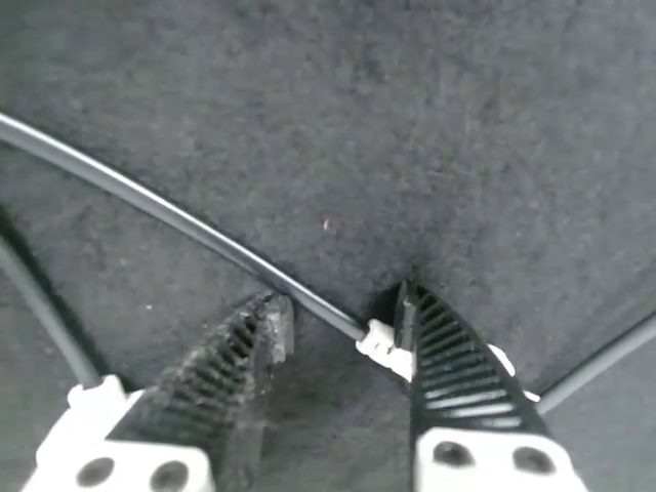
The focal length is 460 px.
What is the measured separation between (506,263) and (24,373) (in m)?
0.120

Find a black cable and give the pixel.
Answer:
(154, 210)

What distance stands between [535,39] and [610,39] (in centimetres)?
1.7

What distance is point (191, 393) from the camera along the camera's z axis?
87 mm

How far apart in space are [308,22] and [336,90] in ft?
0.045

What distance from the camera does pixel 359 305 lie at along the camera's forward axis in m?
0.117

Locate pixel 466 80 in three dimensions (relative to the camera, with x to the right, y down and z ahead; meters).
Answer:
(0.030, -0.033, 0.097)

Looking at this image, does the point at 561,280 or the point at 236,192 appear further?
the point at 561,280

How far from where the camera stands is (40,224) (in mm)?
96

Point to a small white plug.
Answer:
(379, 347)

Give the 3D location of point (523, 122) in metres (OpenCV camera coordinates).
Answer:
(0.045, -0.026, 0.104)

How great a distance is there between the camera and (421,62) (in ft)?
0.309

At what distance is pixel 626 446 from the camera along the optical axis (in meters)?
0.161

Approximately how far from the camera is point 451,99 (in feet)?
0.321

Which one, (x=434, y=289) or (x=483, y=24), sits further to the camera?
(x=434, y=289)

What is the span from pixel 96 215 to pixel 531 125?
96 millimetres

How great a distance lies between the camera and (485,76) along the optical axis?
9.7cm

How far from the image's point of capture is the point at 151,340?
11.2cm

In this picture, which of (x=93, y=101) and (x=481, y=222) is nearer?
(x=93, y=101)
